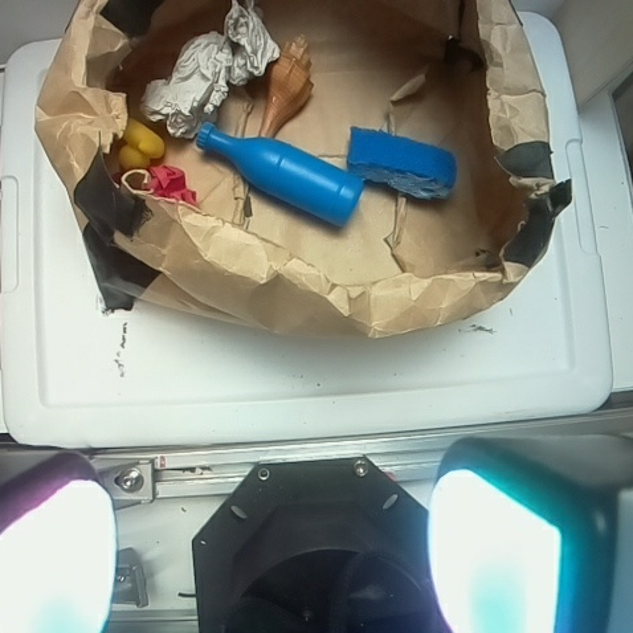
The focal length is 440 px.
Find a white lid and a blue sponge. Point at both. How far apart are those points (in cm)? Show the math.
White lid: at (317, 378), depth ~ 29.5 cm
Blue sponge: at (401, 159), depth ~ 27.9 cm
Gap in the image plane ~ 15.2 cm
Depth gap = 29.5 - 27.9 = 1.6 cm
Total distance = sqrt(gap in the image plane**2 + depth gap**2) = sqrt(15.2**2 + 1.6**2) = 15.3 cm
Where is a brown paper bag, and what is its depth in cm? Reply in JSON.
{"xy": [290, 286], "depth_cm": 18.4}
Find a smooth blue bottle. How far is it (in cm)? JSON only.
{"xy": [280, 172], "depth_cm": 28.6}
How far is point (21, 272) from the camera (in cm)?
30.5
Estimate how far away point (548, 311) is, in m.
0.29
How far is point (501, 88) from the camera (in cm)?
19.3
